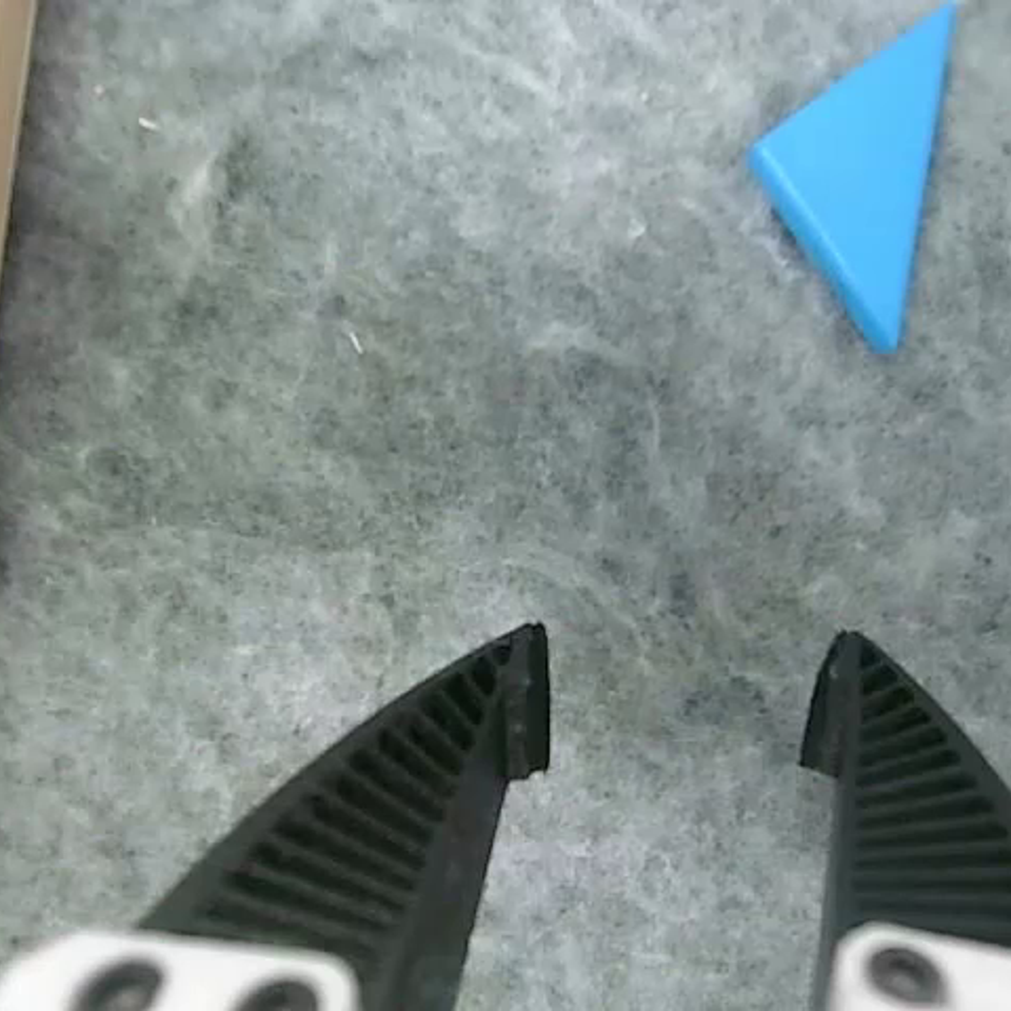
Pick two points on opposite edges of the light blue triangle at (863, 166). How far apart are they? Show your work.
Actual size ≈ 2.5 cm
Endpoints: (751, 147), (927, 177)
Size in the image = √((927 - 751)² + (177 - 147)²) = 179 px
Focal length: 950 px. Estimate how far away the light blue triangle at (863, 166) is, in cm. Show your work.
Distance from the camera = focal length · actual size / size in the image = 950 · 2.5 / 179 = 13.3 cm
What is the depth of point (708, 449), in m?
0.14
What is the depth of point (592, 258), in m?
0.14
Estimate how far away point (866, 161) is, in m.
0.13
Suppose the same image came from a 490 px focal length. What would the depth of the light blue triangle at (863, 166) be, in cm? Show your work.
Distance from the camera = focal length · actual size / size in the image = 490 · 2.5 / 179 = 6.8 cm
